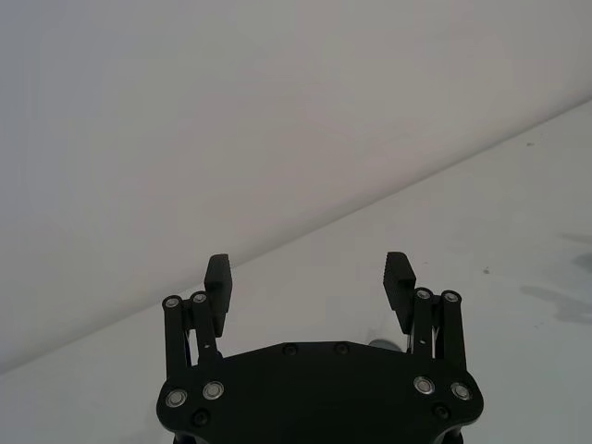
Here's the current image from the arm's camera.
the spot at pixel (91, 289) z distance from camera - 11.9 inches
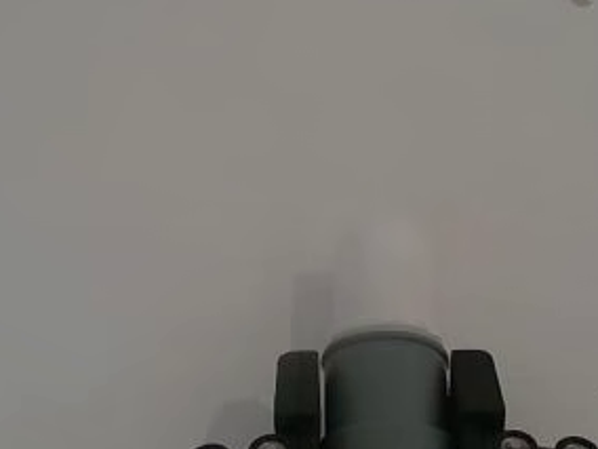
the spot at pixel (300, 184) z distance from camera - 7.9 inches
